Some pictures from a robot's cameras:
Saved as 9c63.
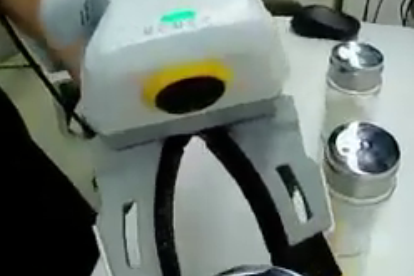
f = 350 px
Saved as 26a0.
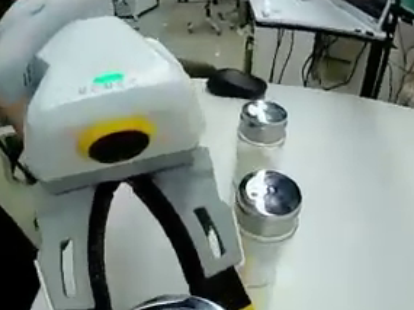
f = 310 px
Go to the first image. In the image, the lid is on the right.
